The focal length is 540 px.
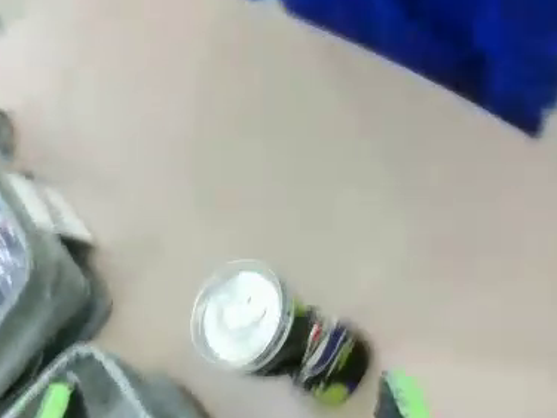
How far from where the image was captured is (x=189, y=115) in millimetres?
562

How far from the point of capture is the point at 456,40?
1.675 ft

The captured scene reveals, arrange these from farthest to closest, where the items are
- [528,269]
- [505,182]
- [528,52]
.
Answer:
1. [528,52]
2. [505,182]
3. [528,269]

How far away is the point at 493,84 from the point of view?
0.516m

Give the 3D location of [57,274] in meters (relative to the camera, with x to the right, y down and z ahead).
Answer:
(-0.185, 0.054, 0.421)

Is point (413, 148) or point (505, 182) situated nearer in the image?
point (505, 182)

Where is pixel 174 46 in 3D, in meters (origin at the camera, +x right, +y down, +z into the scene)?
(-0.126, -0.203, 0.641)

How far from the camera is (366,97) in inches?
18.71

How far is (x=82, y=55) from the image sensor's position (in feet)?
2.412

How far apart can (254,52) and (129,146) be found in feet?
0.563

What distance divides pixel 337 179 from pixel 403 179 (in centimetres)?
5.6

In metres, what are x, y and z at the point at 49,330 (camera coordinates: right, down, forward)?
(-0.196, 0.104, 0.424)

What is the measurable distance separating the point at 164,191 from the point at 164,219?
1.35 inches

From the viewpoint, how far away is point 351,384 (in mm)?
339

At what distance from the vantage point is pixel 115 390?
1.263 ft

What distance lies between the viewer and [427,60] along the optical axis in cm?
53.3

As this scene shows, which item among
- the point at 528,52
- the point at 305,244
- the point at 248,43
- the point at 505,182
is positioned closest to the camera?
the point at 505,182

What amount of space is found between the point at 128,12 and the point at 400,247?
566mm

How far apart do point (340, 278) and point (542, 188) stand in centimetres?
16.7

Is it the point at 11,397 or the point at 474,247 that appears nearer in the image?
the point at 474,247

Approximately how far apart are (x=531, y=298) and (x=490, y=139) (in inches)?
5.27

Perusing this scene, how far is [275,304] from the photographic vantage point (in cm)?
26.1
